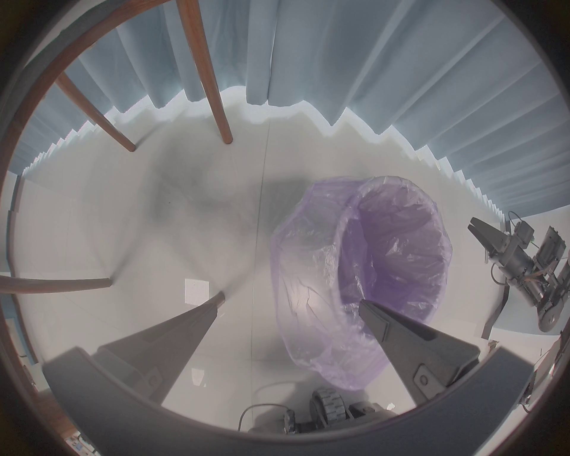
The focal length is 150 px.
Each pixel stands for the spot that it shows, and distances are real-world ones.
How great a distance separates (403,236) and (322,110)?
0.44 m

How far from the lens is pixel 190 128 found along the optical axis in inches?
15.00

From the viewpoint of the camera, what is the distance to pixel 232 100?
1.360 feet

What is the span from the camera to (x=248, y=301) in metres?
0.35

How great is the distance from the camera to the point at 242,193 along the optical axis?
38.4 centimetres

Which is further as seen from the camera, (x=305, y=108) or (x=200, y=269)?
(x=305, y=108)

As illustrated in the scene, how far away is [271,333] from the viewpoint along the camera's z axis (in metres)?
0.35

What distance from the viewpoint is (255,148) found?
0.40 metres

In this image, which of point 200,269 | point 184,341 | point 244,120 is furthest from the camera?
point 244,120

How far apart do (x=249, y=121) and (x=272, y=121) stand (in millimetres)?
71

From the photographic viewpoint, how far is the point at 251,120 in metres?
0.41

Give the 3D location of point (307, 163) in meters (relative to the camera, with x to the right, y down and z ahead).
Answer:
(0.066, -0.187, 0.422)

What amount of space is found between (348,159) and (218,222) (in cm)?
43.3

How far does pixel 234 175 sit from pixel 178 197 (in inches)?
6.45

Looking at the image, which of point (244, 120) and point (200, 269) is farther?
point (244, 120)

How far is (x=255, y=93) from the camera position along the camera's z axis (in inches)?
13.44

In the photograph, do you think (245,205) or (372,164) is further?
(372,164)

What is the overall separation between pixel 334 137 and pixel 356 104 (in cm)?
16.2

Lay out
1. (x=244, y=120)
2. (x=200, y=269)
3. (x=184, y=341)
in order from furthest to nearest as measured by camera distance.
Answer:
(x=244, y=120), (x=200, y=269), (x=184, y=341)

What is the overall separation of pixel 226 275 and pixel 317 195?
303 mm

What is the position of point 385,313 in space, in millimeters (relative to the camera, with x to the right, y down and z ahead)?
(53, 45, 65)

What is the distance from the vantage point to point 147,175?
0.35 meters

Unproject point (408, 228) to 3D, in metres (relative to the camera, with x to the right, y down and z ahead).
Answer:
(0.215, 0.001, 0.223)
